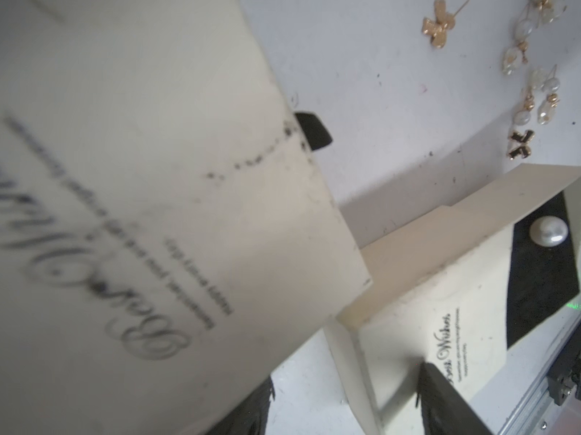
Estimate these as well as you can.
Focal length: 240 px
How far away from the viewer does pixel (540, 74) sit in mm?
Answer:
It's 131mm away.
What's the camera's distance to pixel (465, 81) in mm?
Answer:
Estimated at 111mm.
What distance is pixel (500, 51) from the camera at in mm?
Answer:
Close to 116mm.
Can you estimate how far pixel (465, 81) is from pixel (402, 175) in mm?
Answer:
Straight line: 56mm.
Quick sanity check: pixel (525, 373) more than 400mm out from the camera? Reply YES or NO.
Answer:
NO
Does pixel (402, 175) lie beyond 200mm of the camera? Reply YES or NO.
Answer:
NO
